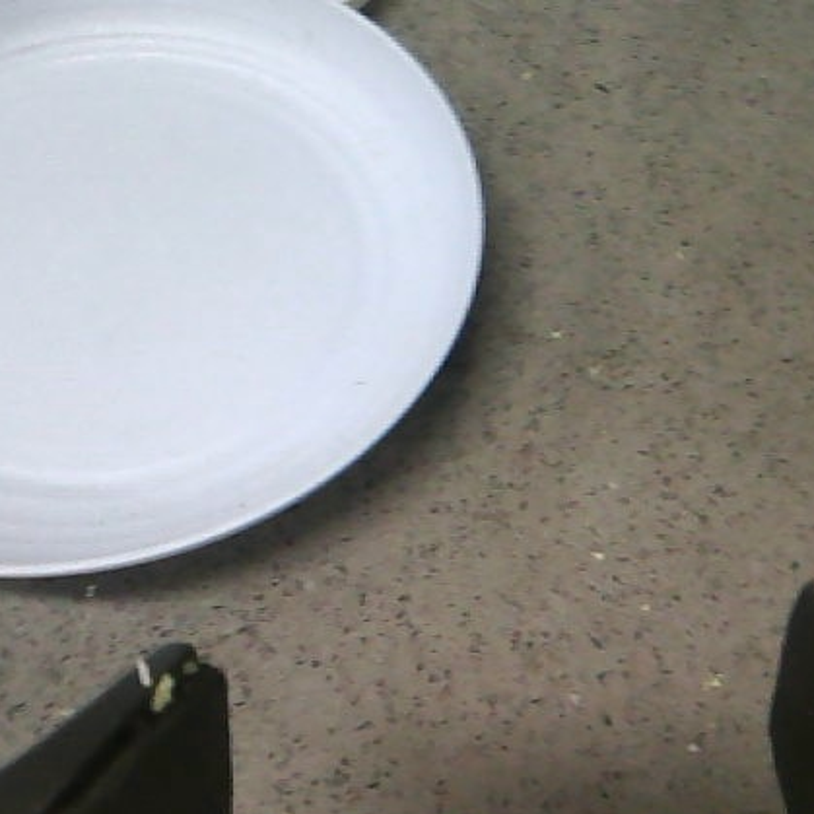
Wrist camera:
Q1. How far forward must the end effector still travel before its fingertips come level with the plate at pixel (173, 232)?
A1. 0.212 m.

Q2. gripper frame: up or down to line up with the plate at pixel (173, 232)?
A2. Up.

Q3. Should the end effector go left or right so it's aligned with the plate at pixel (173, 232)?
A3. Left.

